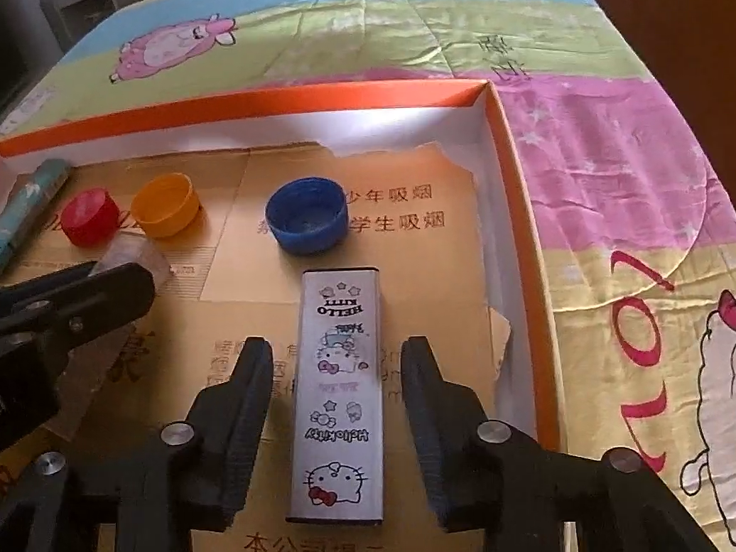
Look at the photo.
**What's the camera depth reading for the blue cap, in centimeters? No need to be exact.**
17 cm from the camera.

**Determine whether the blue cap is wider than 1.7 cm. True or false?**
true

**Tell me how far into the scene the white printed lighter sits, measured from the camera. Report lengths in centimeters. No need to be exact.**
Roughly 11 cm from the viewpoint.

